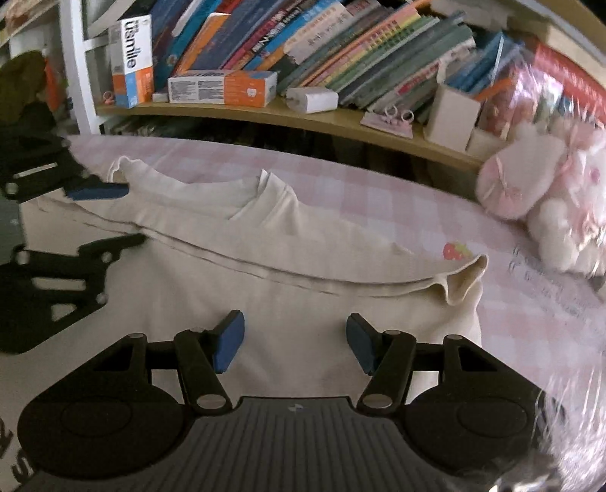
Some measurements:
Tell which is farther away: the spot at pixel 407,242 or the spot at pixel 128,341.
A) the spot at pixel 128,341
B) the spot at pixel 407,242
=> B) the spot at pixel 407,242
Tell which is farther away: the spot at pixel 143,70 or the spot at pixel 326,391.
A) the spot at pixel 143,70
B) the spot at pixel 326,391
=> A) the spot at pixel 143,70
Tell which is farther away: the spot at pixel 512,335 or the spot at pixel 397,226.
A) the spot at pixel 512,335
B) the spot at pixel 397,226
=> B) the spot at pixel 397,226
